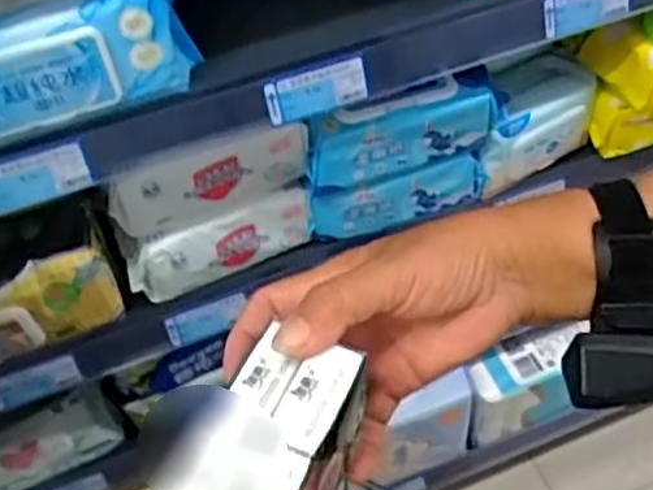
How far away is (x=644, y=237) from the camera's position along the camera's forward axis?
0.371 metres

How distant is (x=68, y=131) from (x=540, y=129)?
45.6cm

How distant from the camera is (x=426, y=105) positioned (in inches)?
27.92

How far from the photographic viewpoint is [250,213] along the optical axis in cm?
74.9

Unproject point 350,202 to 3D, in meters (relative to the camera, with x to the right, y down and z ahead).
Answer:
(0.023, -0.042, 0.770)

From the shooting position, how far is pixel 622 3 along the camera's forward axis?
26.34 inches

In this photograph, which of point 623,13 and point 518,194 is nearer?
point 623,13

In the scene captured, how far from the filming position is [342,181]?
735 mm

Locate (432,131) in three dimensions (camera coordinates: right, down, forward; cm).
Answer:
(9.8, -10.5, 73.0)

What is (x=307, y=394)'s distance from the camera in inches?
13.85

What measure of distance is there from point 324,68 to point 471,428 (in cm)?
73.5

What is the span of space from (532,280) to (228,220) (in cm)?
40.7

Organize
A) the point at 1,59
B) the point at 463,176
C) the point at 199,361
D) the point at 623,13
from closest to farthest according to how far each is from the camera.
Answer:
1. the point at 1,59
2. the point at 623,13
3. the point at 463,176
4. the point at 199,361

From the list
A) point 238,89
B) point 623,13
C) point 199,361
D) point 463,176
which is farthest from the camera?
point 199,361

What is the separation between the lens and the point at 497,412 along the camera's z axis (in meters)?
1.165

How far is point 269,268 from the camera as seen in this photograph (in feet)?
2.639

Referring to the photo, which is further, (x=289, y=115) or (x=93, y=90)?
(x=289, y=115)

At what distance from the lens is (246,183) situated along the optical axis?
72.0 centimetres

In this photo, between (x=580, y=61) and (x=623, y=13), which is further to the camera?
(x=580, y=61)

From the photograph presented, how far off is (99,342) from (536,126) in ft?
1.557

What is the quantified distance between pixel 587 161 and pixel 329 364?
58.1 cm

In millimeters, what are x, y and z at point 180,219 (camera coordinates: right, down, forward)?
(-132, -24, 718)

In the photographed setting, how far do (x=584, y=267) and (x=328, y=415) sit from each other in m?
0.142
